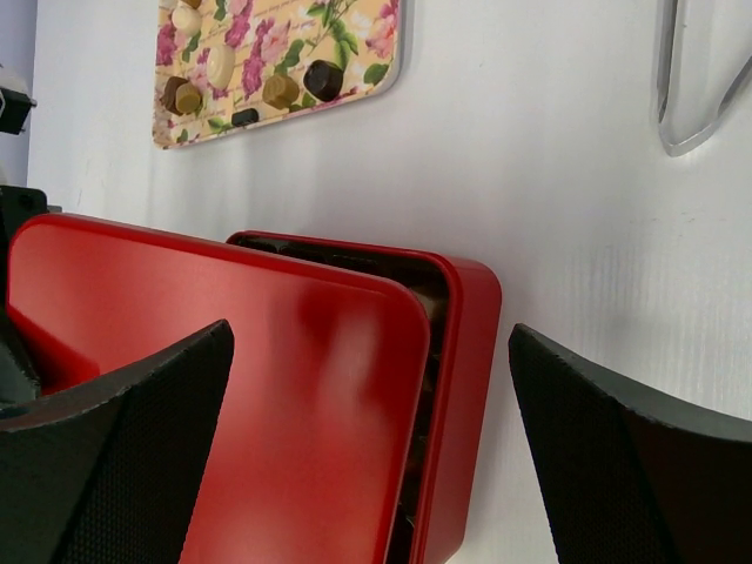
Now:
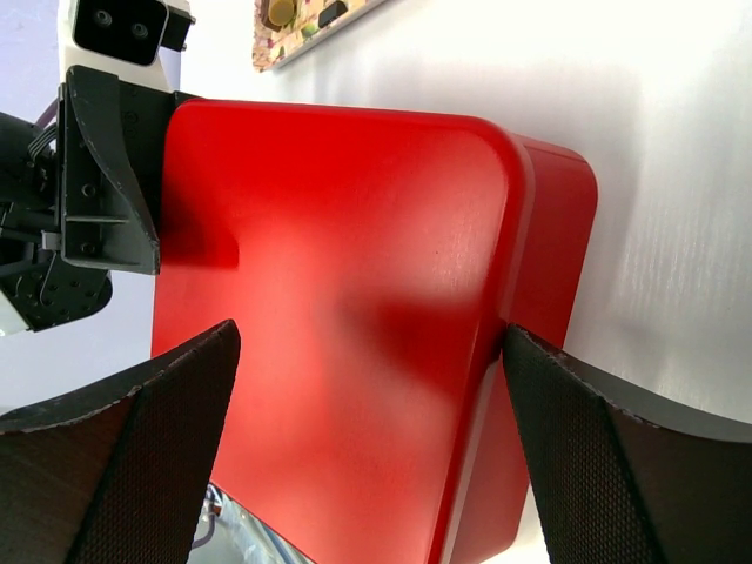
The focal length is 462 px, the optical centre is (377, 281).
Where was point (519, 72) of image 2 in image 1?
[406, 189]
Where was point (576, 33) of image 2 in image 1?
[440, 172]
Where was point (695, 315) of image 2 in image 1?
hidden
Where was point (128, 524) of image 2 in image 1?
on the gripper
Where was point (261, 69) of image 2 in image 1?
[164, 147]
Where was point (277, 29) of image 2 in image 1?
[179, 114]
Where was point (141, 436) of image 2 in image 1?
on the gripper
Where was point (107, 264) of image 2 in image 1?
moved
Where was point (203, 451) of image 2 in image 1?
on the gripper
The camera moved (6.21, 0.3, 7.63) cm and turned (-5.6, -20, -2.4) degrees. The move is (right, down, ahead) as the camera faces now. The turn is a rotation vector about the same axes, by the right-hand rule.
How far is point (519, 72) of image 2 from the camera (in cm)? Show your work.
Same point in image 1: (406, 189)
Lens distortion: small
Corrected for the turn = (406, 189) rotated by (5.6, 20, 2.4) degrees = (588, 135)
Parallax in x = 588 - 519 = 69 px
Pixels from centre = 588 - 377 = 211 px
Depth = (focal length × move right - pixels from centre × move ahead) / parallax = (462 × 6.21 - 211 × 7.63) / 69 = (2869.02 - 1609.93) / 69 = 1259.09 / 69 = 18.2 cm
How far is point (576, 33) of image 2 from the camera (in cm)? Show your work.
Same point in image 1: (440, 172)
Lens distortion: small
Corrected for the turn = (440, 172) rotated by (5.6, 20, 2.4) degrees = (632, 113)
Parallax in y = 113 - 33 = 80 px
Pixels from centre = 113 - 281 = -168 px
Depth = (focal length × move down - pixels from centre × move ahead) / parallax = (462 × 0.3 - (-168) × 7.63) / 80 = (138.6 - (-1281.84)) / 80 = 1420.44 / 80 = 17.8 cm
